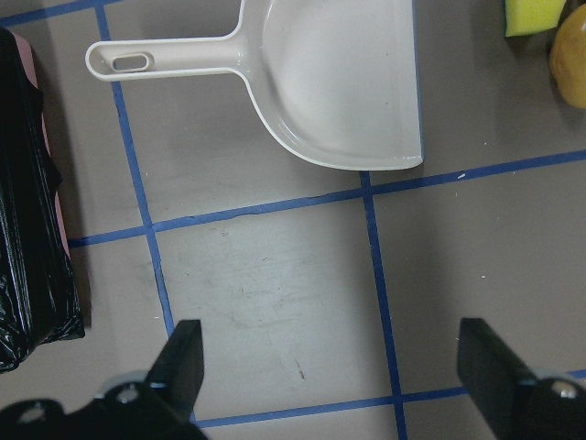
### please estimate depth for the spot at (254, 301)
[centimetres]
47.4cm

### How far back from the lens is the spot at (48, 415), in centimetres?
8.9cm

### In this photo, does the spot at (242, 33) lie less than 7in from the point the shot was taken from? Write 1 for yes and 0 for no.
0

